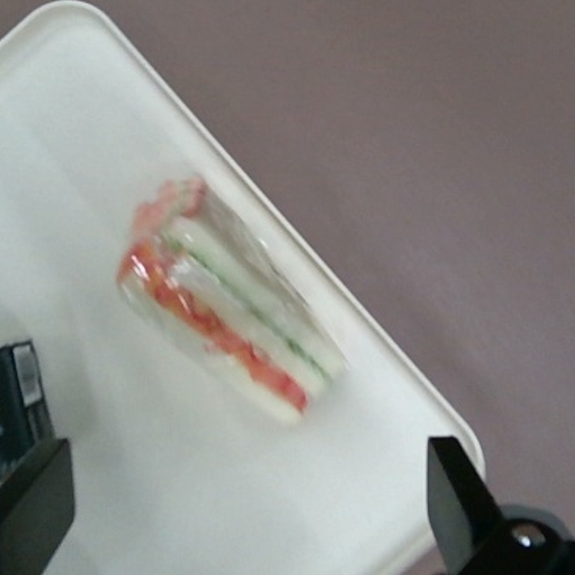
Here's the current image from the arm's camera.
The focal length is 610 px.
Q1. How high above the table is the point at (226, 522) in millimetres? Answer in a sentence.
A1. Its height is 0 millimetres.

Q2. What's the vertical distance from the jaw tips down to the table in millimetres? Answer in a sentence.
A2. I'd estimate 194 millimetres.

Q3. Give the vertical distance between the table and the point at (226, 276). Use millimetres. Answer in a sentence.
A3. Its height is 71 millimetres.

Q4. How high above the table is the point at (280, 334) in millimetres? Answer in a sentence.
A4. Its height is 31 millimetres.

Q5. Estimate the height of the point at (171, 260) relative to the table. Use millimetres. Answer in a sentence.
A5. Its height is 85 millimetres.

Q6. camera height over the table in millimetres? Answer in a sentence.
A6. It's 352 millimetres up.

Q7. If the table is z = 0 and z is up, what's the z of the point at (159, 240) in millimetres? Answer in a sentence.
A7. Its height is 85 millimetres.

